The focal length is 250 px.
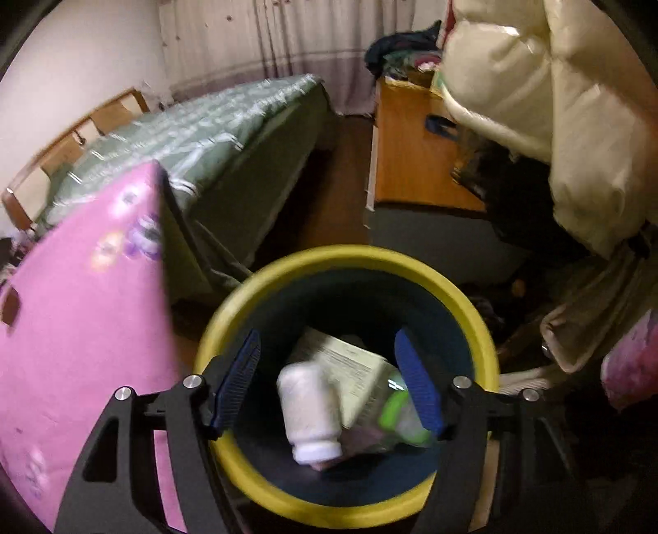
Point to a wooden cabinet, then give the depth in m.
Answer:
(411, 164), 0.568 m

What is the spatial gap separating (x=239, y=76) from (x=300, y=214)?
215.8 centimetres

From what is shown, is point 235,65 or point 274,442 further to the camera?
point 235,65

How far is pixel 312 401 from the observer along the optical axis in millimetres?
199

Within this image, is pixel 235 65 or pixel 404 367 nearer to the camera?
pixel 404 367

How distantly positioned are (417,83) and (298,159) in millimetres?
928

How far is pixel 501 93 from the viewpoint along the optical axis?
14.8 cm

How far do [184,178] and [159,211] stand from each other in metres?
0.458

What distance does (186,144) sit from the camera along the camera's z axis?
84.3 centimetres

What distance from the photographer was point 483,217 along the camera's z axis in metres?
0.442

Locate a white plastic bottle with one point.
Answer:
(311, 411)

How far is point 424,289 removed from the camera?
0.215m

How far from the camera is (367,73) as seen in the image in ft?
6.391

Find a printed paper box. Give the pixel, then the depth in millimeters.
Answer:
(350, 368), 220 millimeters

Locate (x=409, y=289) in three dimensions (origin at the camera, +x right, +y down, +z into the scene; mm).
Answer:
(77, 19, 227)

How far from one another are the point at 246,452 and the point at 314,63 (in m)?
2.881

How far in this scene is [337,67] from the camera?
1962mm

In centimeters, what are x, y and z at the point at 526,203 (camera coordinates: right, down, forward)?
(24.5, -8.1, 23.0)

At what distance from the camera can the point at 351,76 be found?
2006 millimetres

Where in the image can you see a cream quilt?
[555, 103]

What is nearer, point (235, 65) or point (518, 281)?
point (518, 281)
